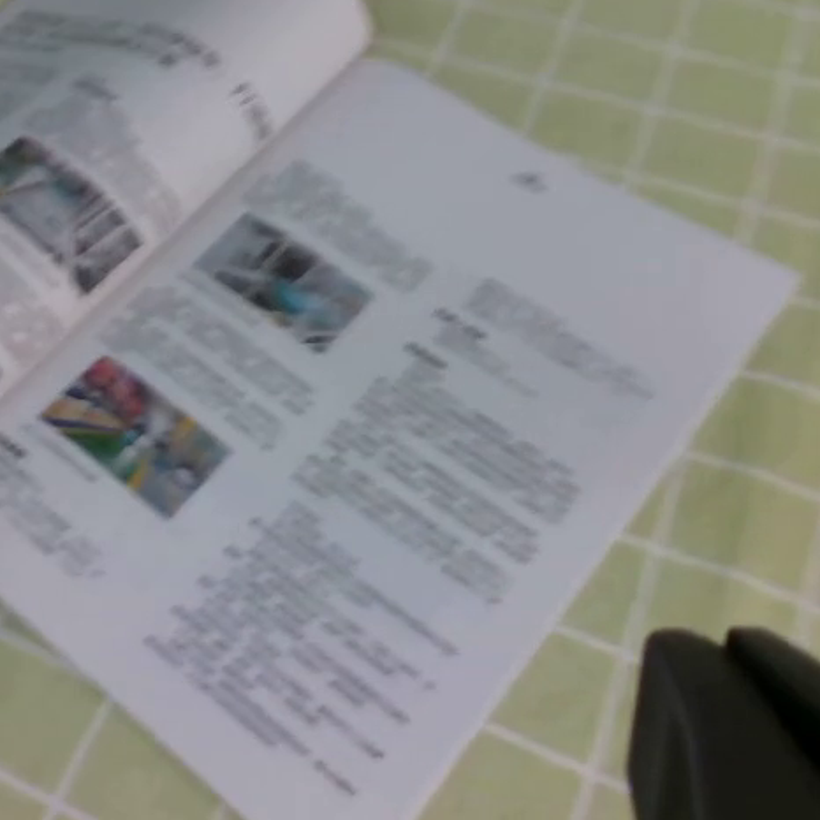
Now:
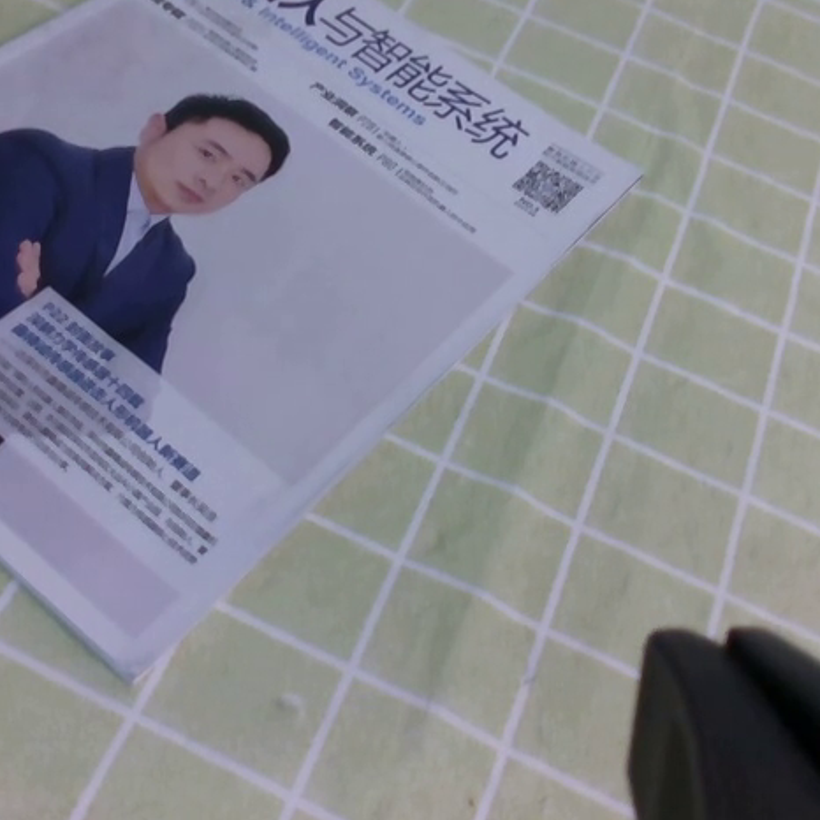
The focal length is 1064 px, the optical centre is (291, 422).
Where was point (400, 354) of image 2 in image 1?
[565, 539]
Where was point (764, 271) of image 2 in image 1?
out of view
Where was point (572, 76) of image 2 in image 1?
[717, 178]
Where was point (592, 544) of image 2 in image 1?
hidden
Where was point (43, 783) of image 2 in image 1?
out of view
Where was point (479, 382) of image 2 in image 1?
[653, 559]
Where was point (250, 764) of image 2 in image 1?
out of view
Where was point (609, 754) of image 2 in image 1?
out of view
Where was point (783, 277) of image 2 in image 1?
out of view
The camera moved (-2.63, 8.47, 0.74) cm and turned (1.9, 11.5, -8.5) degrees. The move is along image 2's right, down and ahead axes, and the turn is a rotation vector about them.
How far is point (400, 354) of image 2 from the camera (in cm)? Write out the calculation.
Match in image 1: (565, 539)
Lens distortion: small
Corrected for the turn = (565, 539) rotated by (-1.9, -11.5, 8.5) degrees = (325, 594)
Shift in y = 594 - 354 = 240 px
Pixels from centre = 594 - 422 = 172 px
Depth = (focal length × move down - pixels from centre × move ahead) / shift = (1064 × 8.47 - 172 × 0.74) / 240 = (9012.08 - 127.28) / 240 = 8884.8 / 240 = 37.0 cm
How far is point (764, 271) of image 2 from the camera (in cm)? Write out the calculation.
Match in image 1: out of view, so can't triangulate
Estimated depth ≈ 42.1 cm
